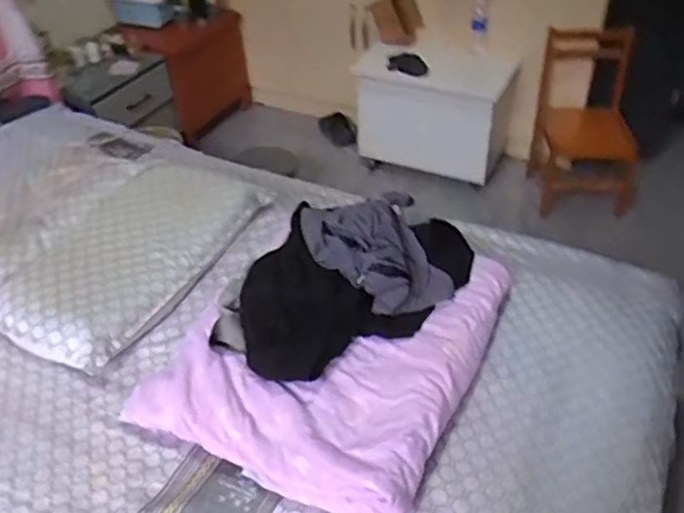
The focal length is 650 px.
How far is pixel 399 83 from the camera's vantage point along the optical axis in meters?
2.513

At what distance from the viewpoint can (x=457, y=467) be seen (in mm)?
1177

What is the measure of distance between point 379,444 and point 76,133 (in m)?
1.559

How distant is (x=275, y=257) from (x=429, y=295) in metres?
0.354

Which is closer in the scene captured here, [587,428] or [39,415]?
[587,428]

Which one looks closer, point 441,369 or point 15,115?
point 441,369

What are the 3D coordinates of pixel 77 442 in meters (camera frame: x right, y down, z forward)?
(-0.511, 0.361, 1.292)

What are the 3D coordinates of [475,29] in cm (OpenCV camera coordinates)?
(51.9, -88.3, 249.7)

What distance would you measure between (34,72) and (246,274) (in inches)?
52.98

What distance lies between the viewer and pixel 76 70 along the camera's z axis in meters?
2.529

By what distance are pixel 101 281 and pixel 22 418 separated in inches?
12.86

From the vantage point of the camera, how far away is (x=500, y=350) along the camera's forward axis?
138.6 centimetres

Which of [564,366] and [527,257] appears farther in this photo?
[527,257]

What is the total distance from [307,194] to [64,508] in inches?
40.04

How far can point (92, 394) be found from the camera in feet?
4.531

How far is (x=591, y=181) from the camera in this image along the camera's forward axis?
2523 mm

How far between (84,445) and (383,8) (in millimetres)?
1961

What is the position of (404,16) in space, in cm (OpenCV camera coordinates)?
(25.0, -95.4, 256.7)

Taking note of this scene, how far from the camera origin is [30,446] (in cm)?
128.8

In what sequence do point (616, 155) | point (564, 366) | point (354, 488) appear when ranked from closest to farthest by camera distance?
point (354, 488), point (564, 366), point (616, 155)

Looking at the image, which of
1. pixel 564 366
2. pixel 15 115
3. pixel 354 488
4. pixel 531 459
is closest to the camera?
pixel 354 488

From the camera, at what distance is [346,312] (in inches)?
54.81

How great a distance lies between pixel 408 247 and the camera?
144.4 centimetres
